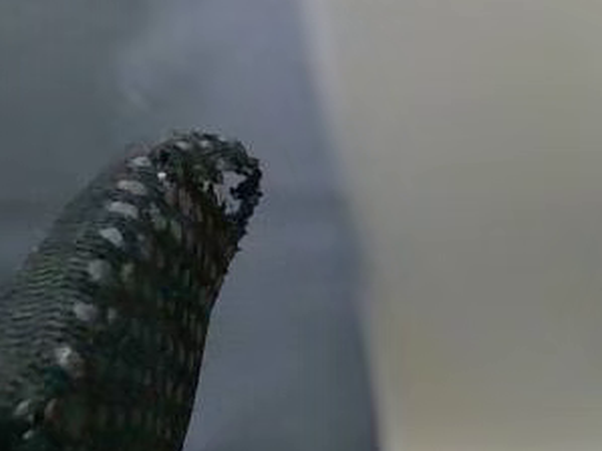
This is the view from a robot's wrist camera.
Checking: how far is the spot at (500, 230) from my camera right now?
91 mm
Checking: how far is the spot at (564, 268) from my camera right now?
94 mm
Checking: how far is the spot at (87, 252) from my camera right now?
74 mm
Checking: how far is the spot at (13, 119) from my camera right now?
298 mm
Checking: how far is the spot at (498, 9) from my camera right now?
75 mm
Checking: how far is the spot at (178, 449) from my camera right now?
81 mm
